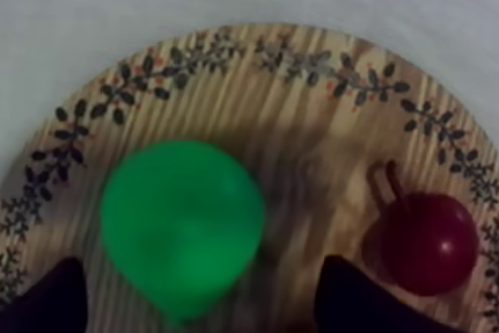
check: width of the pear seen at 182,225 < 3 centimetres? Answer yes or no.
no
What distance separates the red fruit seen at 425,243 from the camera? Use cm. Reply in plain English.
The camera sees the red fruit seen at 425,243 at a depth of 18.5 centimetres.
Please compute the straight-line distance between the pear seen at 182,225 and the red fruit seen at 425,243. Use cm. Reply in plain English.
The segment joining the pear seen at 182,225 and the red fruit seen at 425,243 has a length of 11.2 centimetres.
